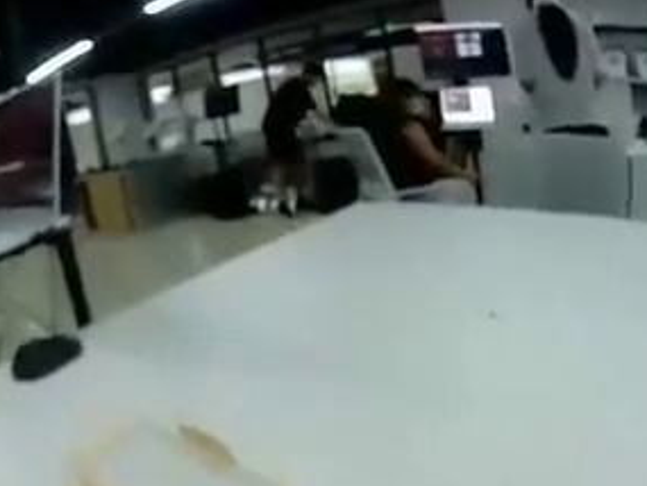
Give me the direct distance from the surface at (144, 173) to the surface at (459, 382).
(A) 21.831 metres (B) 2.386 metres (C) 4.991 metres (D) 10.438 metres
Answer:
(C)
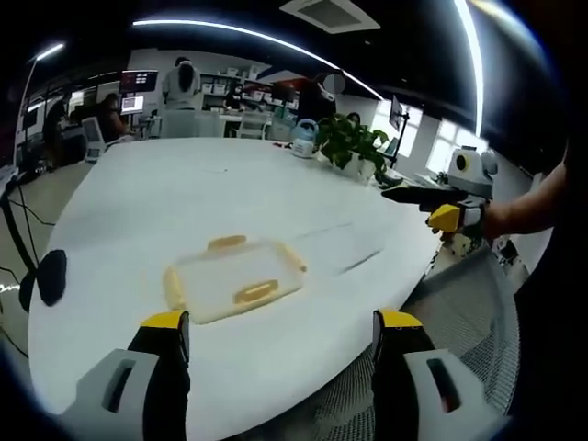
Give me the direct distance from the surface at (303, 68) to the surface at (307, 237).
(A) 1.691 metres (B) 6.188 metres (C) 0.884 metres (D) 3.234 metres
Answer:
(B)
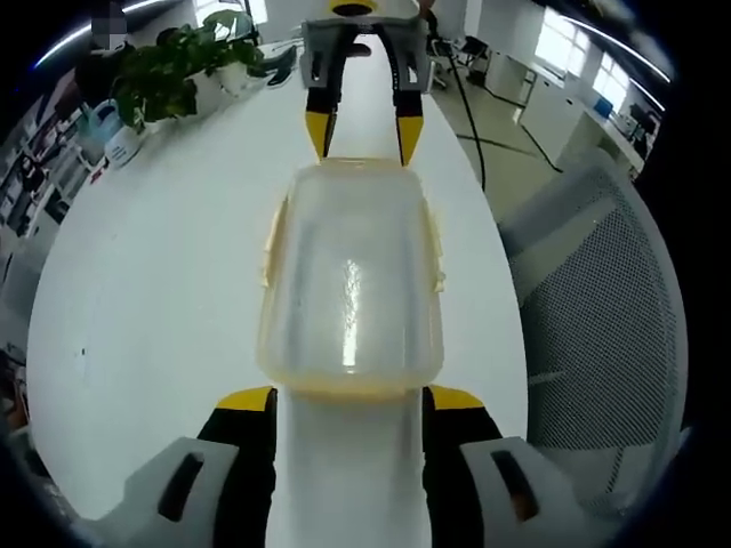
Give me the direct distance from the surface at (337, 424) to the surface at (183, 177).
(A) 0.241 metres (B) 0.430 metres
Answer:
(B)
